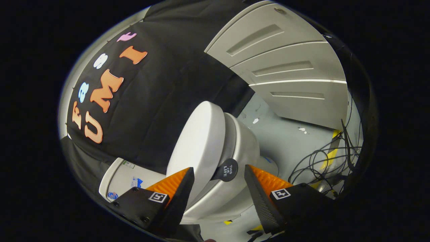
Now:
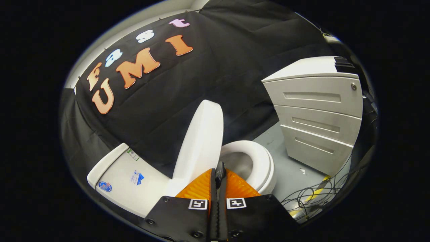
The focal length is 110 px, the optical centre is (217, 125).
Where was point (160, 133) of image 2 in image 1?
[153, 137]
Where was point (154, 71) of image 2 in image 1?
[121, 87]
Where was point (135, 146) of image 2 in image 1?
[138, 158]
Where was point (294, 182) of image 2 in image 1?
[299, 146]
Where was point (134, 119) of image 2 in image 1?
[125, 134]
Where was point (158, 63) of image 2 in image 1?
[121, 78]
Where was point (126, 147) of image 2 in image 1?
[121, 160]
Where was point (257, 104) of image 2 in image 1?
[232, 76]
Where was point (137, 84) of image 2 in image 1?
[112, 104]
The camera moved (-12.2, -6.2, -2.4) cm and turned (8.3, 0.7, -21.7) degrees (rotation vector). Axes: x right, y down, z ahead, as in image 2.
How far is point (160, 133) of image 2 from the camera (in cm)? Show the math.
In image 1: (153, 137)
Lens distortion: too large to triangulate
Depth by eye ≈ 87.8 cm
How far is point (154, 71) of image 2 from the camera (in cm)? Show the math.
In image 1: (121, 87)
Lens distortion: too large to triangulate
Depth by eye ≈ 70.1 cm
